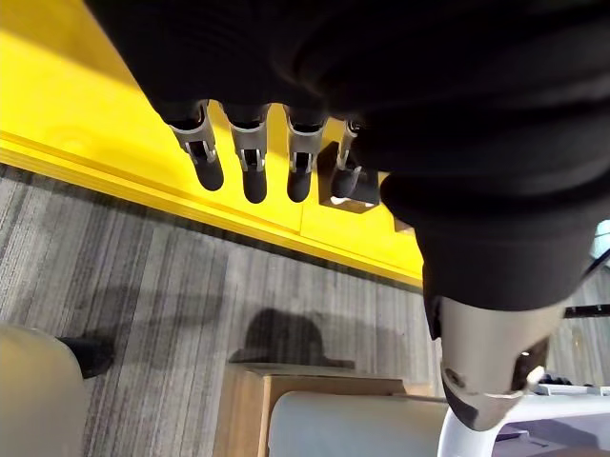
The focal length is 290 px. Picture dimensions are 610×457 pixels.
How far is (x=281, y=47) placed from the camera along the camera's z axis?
0.192 feet

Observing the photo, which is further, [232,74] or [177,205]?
[177,205]

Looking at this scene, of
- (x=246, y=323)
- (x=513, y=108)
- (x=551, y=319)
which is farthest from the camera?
(x=246, y=323)

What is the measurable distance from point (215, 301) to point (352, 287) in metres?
0.357

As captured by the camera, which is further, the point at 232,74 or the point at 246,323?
the point at 246,323

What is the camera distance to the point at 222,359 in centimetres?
55.8

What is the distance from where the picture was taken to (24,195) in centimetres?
46.3

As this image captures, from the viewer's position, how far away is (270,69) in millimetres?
70

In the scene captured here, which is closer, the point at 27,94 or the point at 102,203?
the point at 27,94

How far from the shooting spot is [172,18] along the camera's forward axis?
0.058 meters

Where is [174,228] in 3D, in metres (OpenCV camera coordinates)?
(-0.270, -0.022, 0.570)

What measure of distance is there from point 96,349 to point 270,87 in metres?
0.534

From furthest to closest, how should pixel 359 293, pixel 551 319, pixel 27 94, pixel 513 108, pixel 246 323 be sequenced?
pixel 359 293 → pixel 246 323 → pixel 27 94 → pixel 551 319 → pixel 513 108

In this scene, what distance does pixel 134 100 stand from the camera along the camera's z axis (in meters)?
0.380

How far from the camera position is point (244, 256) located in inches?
24.82

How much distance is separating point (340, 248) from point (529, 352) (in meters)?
0.434

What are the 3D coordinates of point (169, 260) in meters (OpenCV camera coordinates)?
(-0.272, 0.041, 0.552)

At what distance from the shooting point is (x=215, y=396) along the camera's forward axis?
53.6cm

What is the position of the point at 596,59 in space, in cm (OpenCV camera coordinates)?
(3.8, -2.4, 3.7)

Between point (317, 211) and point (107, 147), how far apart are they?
0.304 metres

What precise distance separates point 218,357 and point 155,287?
178 mm

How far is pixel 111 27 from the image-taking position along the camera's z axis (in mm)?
62

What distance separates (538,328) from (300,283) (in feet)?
2.077
